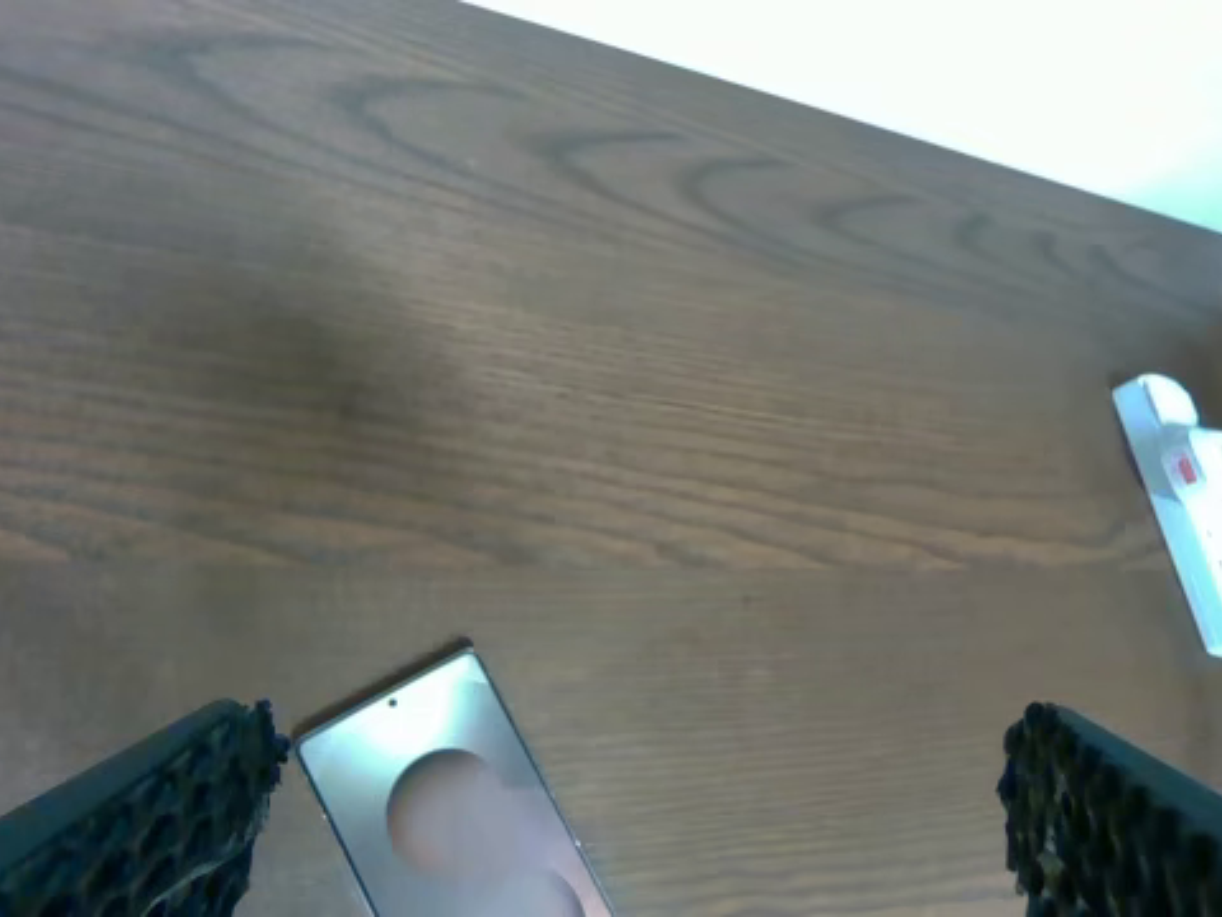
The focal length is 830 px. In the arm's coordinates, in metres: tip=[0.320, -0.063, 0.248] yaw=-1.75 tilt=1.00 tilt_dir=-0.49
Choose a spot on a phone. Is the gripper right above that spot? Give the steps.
Phone: at (459, 841)
Where the gripper would land: (341, 840)
Offset right in the image ~ 0.043 m
Offset up in the image ~ 0.001 m
Image right, in the arm's axes = (cos(yaw), sin(yaw)) = (cos(-1.75), sin(-1.75)) = (-0.178, -0.984)
Image up, in the arm's axes = (-sin(yaw), cos(yaw)) = (0.984, -0.178)
Move = offset right * image right + offset up * image up = 0.043 * (-0.178, -0.984) + 0.001 * (0.984, -0.178) = (-0.007, -0.042) m
Target = tip + move = (0.320, -0.063) + (-0.007, -0.042) = (0.313, -0.105) m
Distance to move = sqrt((-0.007)**2 + (-0.042)**2) = 0.043 m
Lined up (within 0.02 m)? 0.043 >= 0.02, so no
